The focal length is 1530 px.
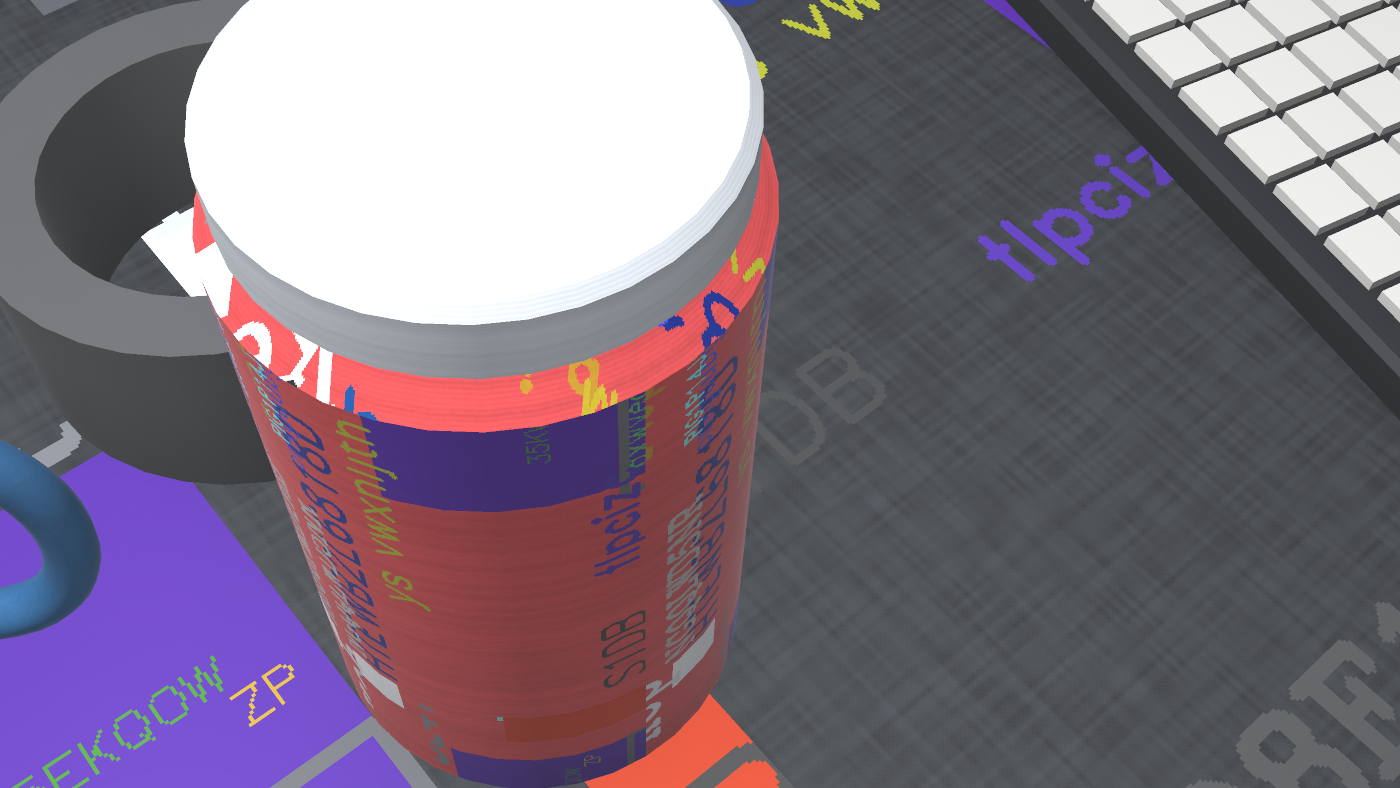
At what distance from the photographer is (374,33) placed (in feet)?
0.677

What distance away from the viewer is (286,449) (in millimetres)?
218

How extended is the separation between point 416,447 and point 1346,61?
0.309 metres

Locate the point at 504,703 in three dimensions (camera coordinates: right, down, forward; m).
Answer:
(-0.034, 0.053, 0.263)

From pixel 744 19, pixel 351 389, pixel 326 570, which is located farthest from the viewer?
pixel 744 19

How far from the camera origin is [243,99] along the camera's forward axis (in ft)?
0.652

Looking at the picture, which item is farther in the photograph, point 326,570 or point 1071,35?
point 1071,35

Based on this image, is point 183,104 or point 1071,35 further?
point 1071,35

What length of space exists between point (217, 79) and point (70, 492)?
0.324 ft

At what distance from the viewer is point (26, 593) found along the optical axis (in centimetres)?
28.7

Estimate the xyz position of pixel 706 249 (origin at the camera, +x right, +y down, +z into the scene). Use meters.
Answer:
(0.001, -0.018, 0.193)

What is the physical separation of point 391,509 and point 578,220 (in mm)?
53

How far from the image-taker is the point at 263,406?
0.212m

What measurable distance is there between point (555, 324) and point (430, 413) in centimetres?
2.2

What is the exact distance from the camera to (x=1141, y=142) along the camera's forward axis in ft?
1.332

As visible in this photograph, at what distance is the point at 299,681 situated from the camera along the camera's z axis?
314 millimetres

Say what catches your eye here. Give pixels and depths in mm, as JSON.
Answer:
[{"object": "jar", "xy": [500, 350], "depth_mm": 186}]

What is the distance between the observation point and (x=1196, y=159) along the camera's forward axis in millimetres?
389
